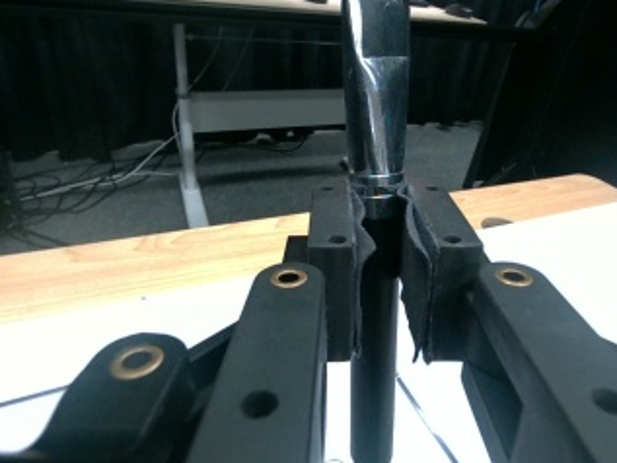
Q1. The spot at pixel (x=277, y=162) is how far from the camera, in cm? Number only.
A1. 203.4

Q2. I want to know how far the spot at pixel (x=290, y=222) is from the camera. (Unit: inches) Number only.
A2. 16.5

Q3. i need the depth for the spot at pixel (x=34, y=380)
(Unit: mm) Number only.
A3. 235

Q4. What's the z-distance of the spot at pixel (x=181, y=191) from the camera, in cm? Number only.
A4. 170.9

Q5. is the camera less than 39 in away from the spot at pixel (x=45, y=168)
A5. no

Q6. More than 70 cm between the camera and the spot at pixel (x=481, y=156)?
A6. yes

